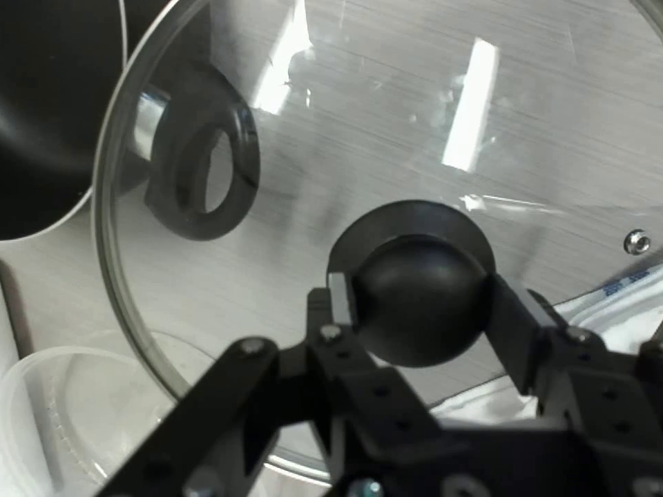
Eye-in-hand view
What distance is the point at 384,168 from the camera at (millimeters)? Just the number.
308

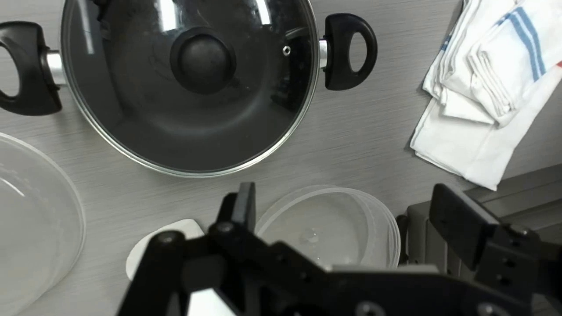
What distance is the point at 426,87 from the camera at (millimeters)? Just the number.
500

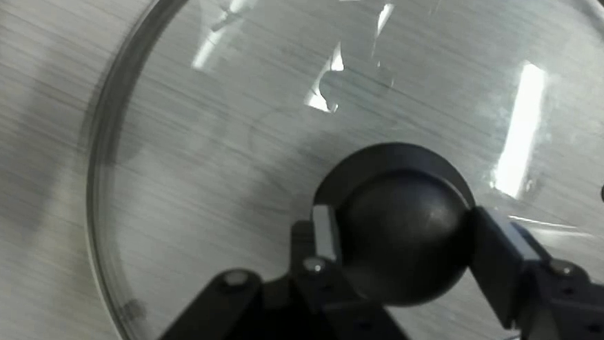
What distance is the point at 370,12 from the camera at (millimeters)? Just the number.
206

